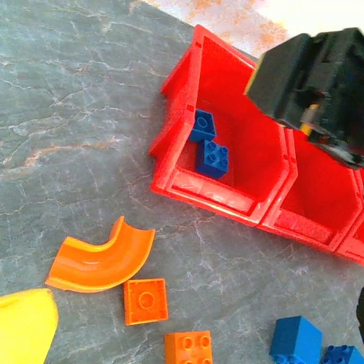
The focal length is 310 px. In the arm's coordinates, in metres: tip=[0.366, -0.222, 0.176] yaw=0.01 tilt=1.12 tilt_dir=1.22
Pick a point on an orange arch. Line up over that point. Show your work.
Orange arch: pixel (101, 257)
Where the gripper would land: (66, 342)
Error right in the image ≈ 0.010 m
Error up in the image ≈ 0.057 m
Image right, in the arm's axes = (cos(yaw), sin(yaw)) = (cos(0.01), sin(0.01)) = (1.000, 0.010)
Image up, in the arm's axes = (-sin(yaw), cos(yaw)) = (-0.010, 1.000)
Move = error right × image right + error up × image up = 0.010 × (1.000, 0.010) + 0.057 × (-0.010, 1.000) = (0.009, 0.057) m
Goal = tip + move = (0.366, -0.222) + (0.009, 0.057) = (0.375, -0.165) m
Length of the move = √(0.009² + 0.057²) = 0.058 m
Lined up before moving (within 0.02 m)? 0.058 ≥ 0.02, so no
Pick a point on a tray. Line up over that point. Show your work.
Tray: pixel (213, 200)
Where the gripper would land: (66, 342)
Error right in the image ≈ 0.098 m
Error up in the image ≈ 0.125 m
Image right, in the arm's axes = (cos(yaw), sin(yaw)) = (cos(0.01), sin(0.01)) = (1.000, 0.010)
Image up, in the arm's axes = (-sin(yaw), cos(yaw)) = (-0.010, 1.000)
Move = error right × image right + error up × image up = 0.098 × (1.000, 0.010) + 0.125 × (-0.010, 1.000) = (0.097, 0.126) m
Goal = tip + move = (0.366, -0.222) + (0.097, 0.126) = (0.463, -0.096) m
Length of the move = √(0.097² + 0.126²) = 0.159 m
Lined up before moving (within 0.02 m)? 0.159 ≥ 0.02, so no
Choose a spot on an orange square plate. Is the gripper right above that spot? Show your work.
Orange square plate: pixel (146, 301)
Where the gripper would land: (66, 342)
Error right in the image ≈ 0.051 m
Error up in the image ≈ 0.031 m
Image right, in the arm's axes = (cos(yaw), sin(yaw)) = (cos(0.01), sin(0.01)) = (1.000, 0.010)
Image up, in the arm's axes = (-sin(yaw), cos(yaw)) = (-0.010, 1.000)
Move = error right × image right + error up × image up = 0.051 × (1.000, 0.010) + 0.031 × (-0.010, 1.000) = (0.051, 0.032) m
Goal = tip + move = (0.366, -0.222) + (0.051, 0.032) = (0.417, -0.190) m
Length of the move = √(0.051² + 0.032²) = 0.060 m
Lined up (within 0.02 m)? 0.060 ≥ 0.02, so no
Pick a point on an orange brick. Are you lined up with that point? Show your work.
Orange brick: pixel (189, 354)
Where the gripper would land: (66, 342)
Error right in the image ≈ 0.087 m
Error up in the image ≈ -0.005 m
Image right, in the arm's axes = (cos(yaw), sin(yaw)) = (cos(0.01), sin(0.01)) = (1.000, 0.010)
Image up, in the arm's axes = (-sin(yaw), cos(yaw)) = (-0.010, 1.000)
Move = error right × image right + error up × image up = 0.087 × (1.000, 0.010) + (-0.005) × (-0.010, 1.000) = (0.087, -0.004) m
Goal = tip + move = (0.366, -0.222) + (0.087, -0.004) = (0.453, -0.226) m
Length of the move = √(0.087² + (-0.004)²) = 0.087 m
Lined up (within 0.02 m)? 0.087 ≥ 0.02, so no
